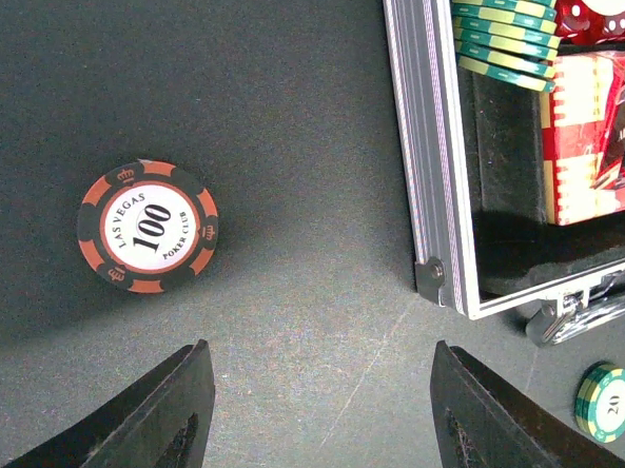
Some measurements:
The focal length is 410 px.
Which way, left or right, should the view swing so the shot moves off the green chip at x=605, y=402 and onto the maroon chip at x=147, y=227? left
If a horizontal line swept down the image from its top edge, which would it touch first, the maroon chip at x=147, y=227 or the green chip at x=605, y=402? the maroon chip
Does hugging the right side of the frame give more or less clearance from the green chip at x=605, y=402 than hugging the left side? less
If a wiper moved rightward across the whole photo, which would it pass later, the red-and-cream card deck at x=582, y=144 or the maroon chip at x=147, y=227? the red-and-cream card deck
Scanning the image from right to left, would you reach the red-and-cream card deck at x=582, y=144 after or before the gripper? before
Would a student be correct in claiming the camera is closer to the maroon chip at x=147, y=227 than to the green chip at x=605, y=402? yes
